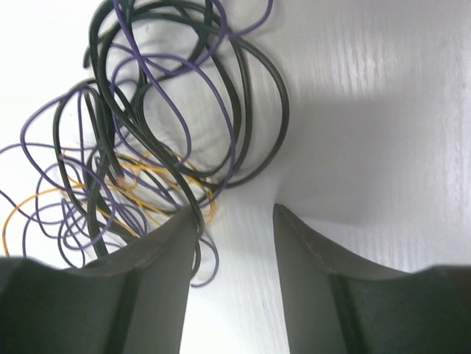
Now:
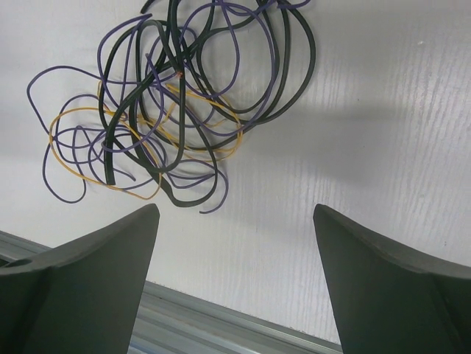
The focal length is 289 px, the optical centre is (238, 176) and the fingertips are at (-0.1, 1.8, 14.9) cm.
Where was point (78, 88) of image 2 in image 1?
[40, 162]
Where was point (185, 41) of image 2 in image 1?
[125, 97]
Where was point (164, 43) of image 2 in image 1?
[102, 106]
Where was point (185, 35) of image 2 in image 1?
[125, 87]
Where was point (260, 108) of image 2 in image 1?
[230, 167]
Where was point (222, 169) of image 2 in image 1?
[206, 237]
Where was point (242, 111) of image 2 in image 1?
[208, 173]
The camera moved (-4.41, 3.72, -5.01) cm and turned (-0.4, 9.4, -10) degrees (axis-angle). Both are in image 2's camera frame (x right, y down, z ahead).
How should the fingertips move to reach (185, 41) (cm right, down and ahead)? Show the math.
In image 1: (125, 97)
Lens distortion: small
Without the rotation = (125, 97) rotated by (0.4, -9.4, 10) degrees = (84, 64)
Parallax in x = 84 − 185 = -101 px
Pixels from centre = 84 − 238 = -154 px
Depth = (focal length × move right − pixels from centre × move ahead) / parallax = (289 × (-4.41) − (-154) × (-5.01)) / (-101) = (-1274.49 − 771.54) / (-101) = -2046.03 / (-101) = 20.3 cm
Right of the camera = (x − centre x) × depth / focal length = (185 − 238) × 20.3 / 289 = -3.7 cm
Down from the camera = (y − centre y) × depth / focal length = (41 − 176) × 20.3 / 289 = -9.5 cm
Offset = (right, down, depth) − fingertips = (-3.7, -9.5, 20.3) − (-0.1, 1.8, 14.9) = (-3.6, -11.3, 5.4) cm
Would closing now pinch that exact spot? no
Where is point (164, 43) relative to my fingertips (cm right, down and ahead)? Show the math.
In image 1: (102, 106)
Lens distortion: small
Without the rotation = (102, 106) rotated by (0.4, -9.4, 10) degrees = (55, 68)
Parallax in x = 55 − 164 = -109 px
Pixels from centre = 55 − 238 = -183 px
Depth = (focal length × move right − pixels from centre × move ahead) / parallax = (289 × (-4.41) − (-183) × (-5.01)) / (-109) = (-1274.49 − 916.83) / (-109) = -2191.32 / (-109) = 20.1 cm
Right of the camera = (x − centre x) × depth / focal length = (164 − 238) × 20.1 / 289 = -5.1 cm
Down from the camera = (y − centre y) × depth / focal length = (43 − 176) × 20.1 / 289 = -9.3 cm
Offset = (right, down, depth) − fingertips = (-5.1, -9.3, 20.1) − (-0.1, 1.8, 14.9) = (-5.0, -11.1, 5.2) cm
Would closing now pinch that exact spot? no
